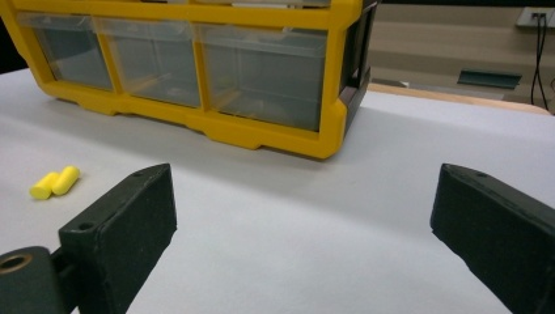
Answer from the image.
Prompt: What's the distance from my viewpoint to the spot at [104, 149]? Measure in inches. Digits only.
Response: 10.5

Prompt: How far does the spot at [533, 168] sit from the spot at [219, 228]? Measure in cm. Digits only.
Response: 26.2

